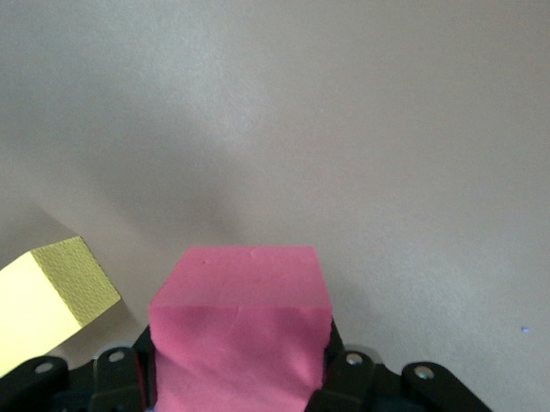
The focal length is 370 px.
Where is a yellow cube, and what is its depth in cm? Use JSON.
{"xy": [53, 290], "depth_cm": 23.4}
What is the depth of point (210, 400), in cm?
12.0
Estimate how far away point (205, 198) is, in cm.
28.6
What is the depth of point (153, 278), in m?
0.29
